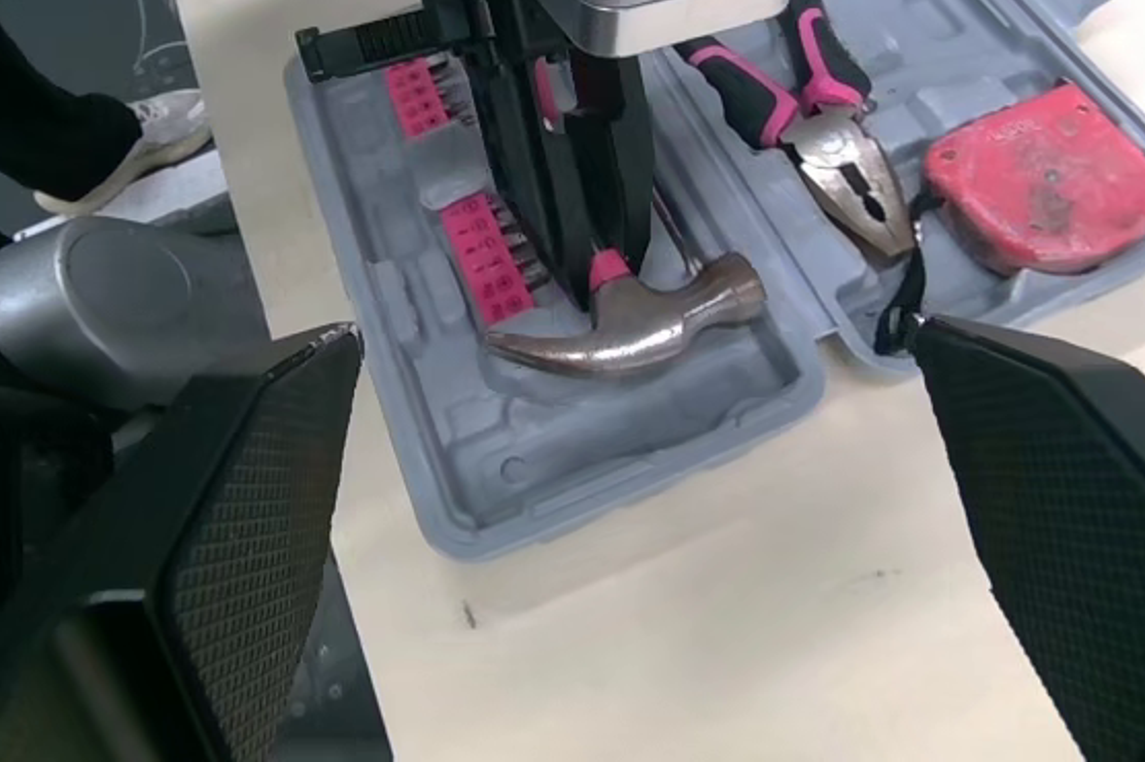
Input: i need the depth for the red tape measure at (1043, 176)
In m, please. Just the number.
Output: 0.238
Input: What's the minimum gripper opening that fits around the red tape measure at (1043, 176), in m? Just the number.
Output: 0.058
